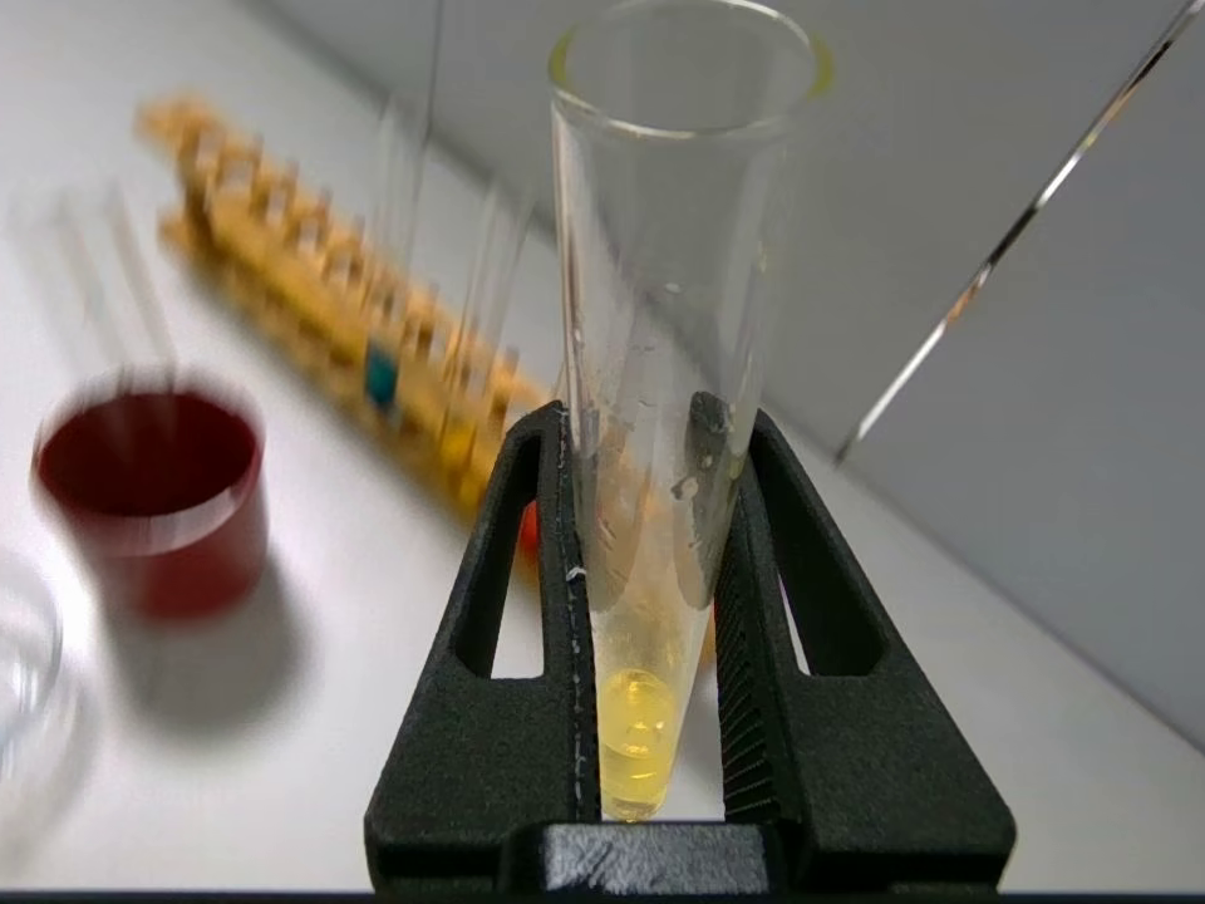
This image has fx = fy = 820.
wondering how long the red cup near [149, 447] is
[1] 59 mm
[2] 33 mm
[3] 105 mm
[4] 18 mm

3

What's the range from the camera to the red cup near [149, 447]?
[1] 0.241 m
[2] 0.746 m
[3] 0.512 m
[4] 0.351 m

4

